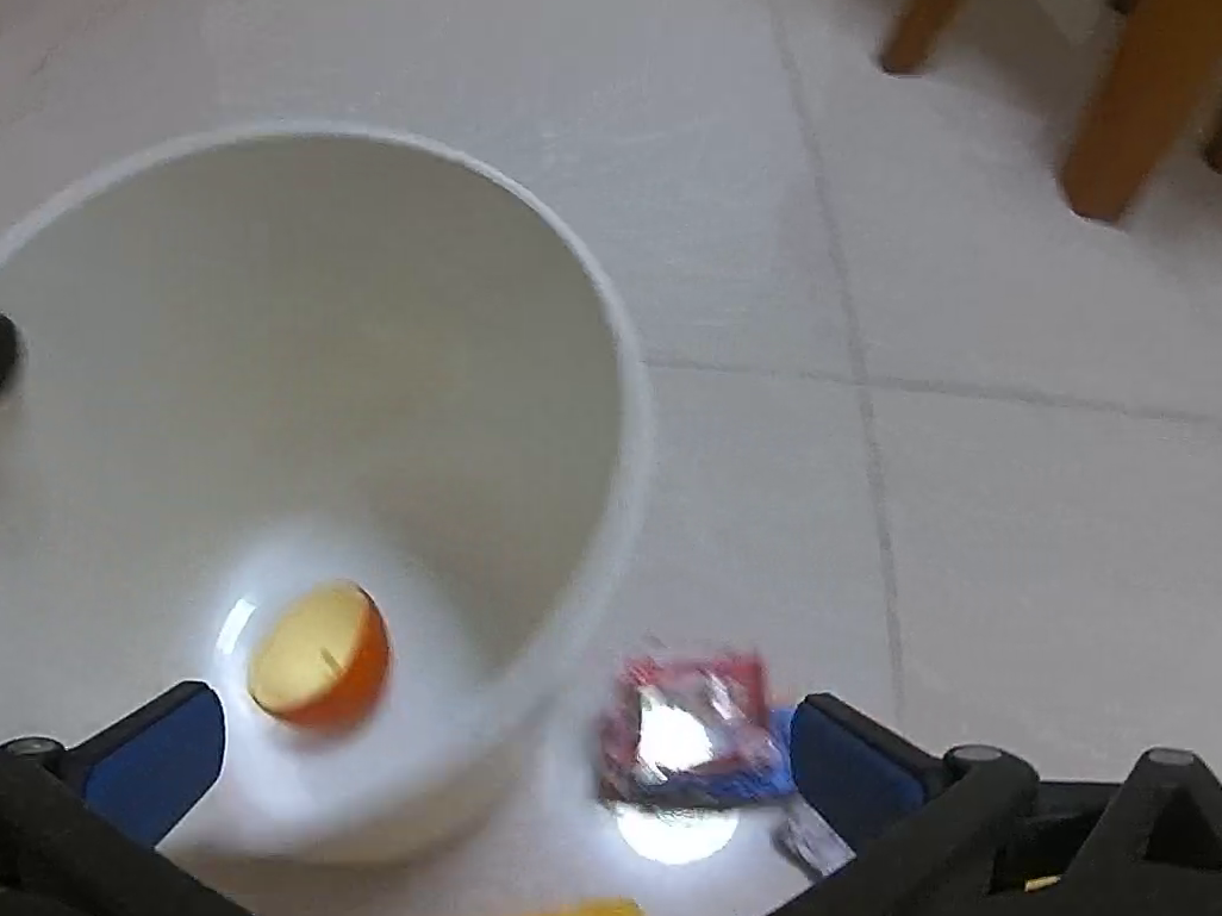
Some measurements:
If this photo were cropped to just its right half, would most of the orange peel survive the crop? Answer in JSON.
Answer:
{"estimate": "no"}
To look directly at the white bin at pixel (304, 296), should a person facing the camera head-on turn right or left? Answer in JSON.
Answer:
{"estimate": "right"}
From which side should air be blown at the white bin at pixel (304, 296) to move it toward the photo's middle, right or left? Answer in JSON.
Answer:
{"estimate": "left"}
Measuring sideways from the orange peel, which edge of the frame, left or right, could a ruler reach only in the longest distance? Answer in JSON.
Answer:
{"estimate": "right"}
